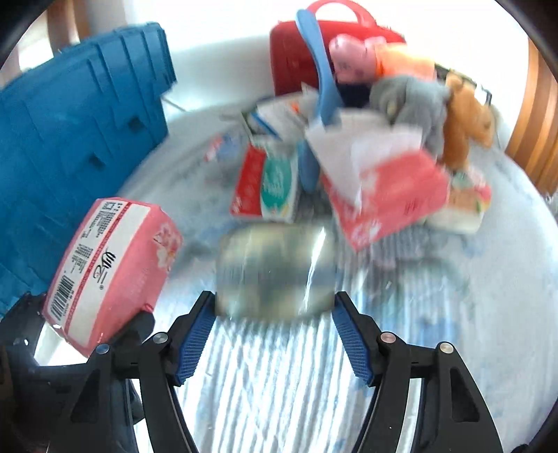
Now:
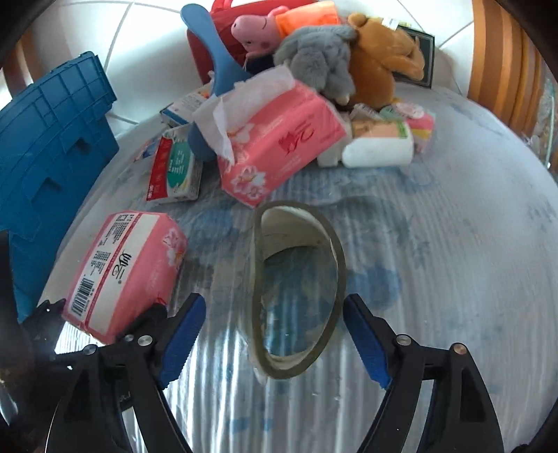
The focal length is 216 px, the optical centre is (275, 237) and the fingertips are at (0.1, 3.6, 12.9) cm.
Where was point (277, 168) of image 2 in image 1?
[392, 224]
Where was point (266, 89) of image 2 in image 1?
[396, 146]
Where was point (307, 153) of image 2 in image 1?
[416, 216]
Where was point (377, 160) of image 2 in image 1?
[454, 227]
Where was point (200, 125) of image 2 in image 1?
[320, 155]
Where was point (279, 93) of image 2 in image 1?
[404, 153]
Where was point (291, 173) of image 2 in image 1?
[399, 230]
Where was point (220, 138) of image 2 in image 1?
[354, 183]
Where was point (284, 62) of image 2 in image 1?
[389, 105]
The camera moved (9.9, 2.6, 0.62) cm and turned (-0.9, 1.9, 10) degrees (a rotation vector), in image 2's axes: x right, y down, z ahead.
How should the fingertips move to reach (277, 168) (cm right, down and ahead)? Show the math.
Same point in image 1: (392, 224)
Lens distortion: too large to triangulate
Depth ≈ 17.9 cm
Right of the camera ≈ 0.2 cm
Down from the camera ≈ -6.0 cm
Offset = (right, down, depth) - fingertips = (0.2, -6.0, 17.9) - (0.1, 3.6, 12.9) = (0.1, -9.6, 5.0) cm
Would the fingertips close on that exact spot? no
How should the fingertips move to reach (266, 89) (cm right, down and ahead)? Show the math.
Same point in image 1: (396, 146)
Lens distortion: too large to triangulate
Depth ≈ 16.2 cm
Right of the camera ≈ -0.8 cm
Down from the camera ≈ -13.5 cm
Offset = (right, down, depth) - fingertips = (-0.8, -13.5, 16.2) - (0.1, 3.6, 12.9) = (-0.9, -17.1, 3.3) cm
Would the fingertips close on that exact spot? no
